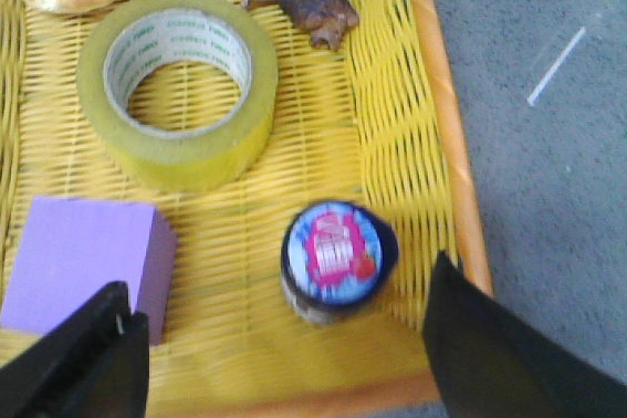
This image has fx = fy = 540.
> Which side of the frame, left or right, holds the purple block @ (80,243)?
left
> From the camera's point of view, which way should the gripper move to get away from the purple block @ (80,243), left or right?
right
